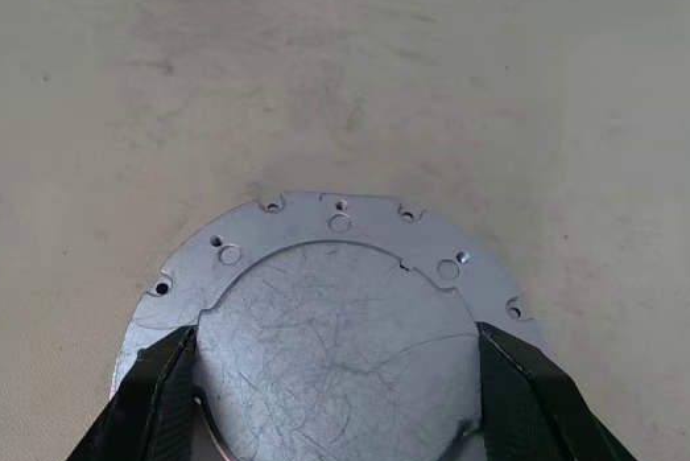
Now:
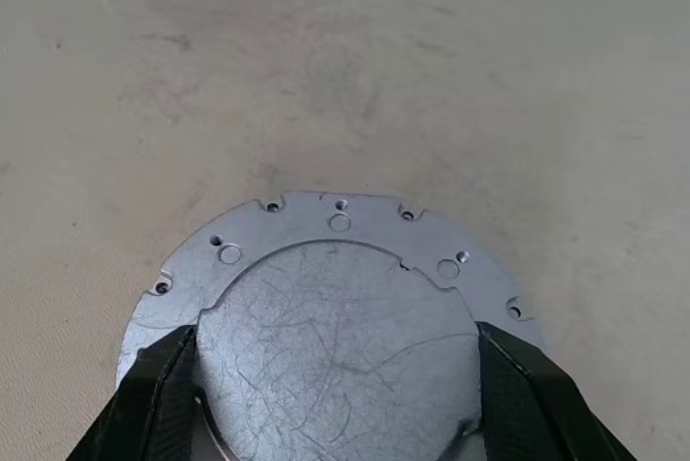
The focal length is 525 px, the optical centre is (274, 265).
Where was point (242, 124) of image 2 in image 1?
[226, 143]
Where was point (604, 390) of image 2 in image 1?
[603, 389]
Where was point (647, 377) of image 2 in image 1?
[646, 373]
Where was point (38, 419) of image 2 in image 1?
[35, 447]
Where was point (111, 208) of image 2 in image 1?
[101, 233]
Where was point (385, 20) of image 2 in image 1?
[365, 31]
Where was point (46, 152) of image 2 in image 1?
[37, 183]
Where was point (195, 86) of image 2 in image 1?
[180, 109]
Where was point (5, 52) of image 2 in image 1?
out of view
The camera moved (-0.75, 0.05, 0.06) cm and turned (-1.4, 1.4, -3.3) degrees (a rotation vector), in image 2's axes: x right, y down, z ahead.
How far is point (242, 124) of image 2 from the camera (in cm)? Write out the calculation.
In image 1: (226, 143)
Lens distortion: small
Corrected for the turn = (226, 143) rotated by (1.4, -1.4, 3.3) degrees = (220, 126)
Parallax in x = 220 − 242 = -22 px
Pixels from centre = 220 − 274 = -54 px
Depth = (focal length × move right − pixels from centre × move ahead) ÷ parallax = (525 × (-0.75) − (-54) × 0.06) ÷ (-22) = (-393.75 − (-3.24)) ÷ (-22) = -390.51 ÷ (-22) = 17.8 cm
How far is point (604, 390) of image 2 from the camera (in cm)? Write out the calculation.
In image 1: (603, 389)
Lens distortion: small
Corrected for the turn = (603, 389) rotated by (1.4, -1.4, 3.3) degrees = (576, 392)
Parallax in x = 576 − 604 = -28 px
Pixels from centre = 576 − 274 = 302 px
Depth = (focal length × move right − pixels from centre × move ahead) ÷ parallax = (525 × (-0.75) − 302 × 0.06) ÷ (-28) = (-393.75 − 18.12) ÷ (-28) = -411.87 ÷ (-28) = 14.7 cm
